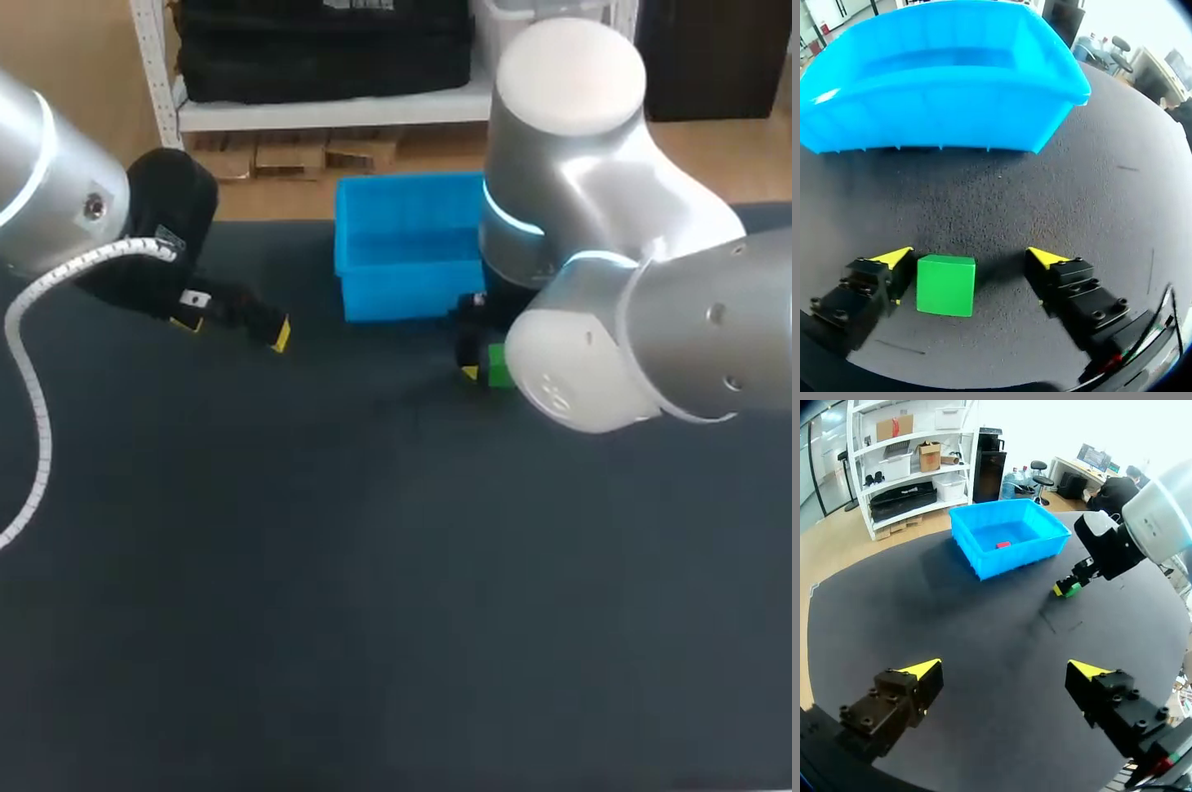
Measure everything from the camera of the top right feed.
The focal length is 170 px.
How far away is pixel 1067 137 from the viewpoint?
0.138 m

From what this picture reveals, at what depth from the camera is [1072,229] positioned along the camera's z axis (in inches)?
4.73

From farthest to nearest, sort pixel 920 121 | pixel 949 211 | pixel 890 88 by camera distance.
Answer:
1. pixel 949 211
2. pixel 920 121
3. pixel 890 88

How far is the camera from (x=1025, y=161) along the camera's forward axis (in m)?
0.127

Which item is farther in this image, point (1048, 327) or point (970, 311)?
point (1048, 327)

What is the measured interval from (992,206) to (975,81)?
0.078 metres

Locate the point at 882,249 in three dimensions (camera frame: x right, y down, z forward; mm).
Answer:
(-79, 39, 99)

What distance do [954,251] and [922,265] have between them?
0.032 meters

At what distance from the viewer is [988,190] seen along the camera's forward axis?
118mm

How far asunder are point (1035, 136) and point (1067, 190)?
49mm

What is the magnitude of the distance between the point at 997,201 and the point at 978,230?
0.023 meters

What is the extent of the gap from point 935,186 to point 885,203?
0.132 feet

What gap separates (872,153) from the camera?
114mm

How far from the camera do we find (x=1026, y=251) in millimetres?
109

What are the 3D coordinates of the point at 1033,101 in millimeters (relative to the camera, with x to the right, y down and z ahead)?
(19, -46, 74)

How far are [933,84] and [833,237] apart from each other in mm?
138

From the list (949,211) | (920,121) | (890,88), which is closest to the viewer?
(890,88)

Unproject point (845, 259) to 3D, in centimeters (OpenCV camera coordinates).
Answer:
(-11.6, 5.2, 9.0)

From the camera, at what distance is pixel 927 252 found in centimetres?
10.3

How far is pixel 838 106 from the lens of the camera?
0.055 metres

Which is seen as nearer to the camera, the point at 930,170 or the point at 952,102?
the point at 952,102

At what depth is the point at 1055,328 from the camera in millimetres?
100
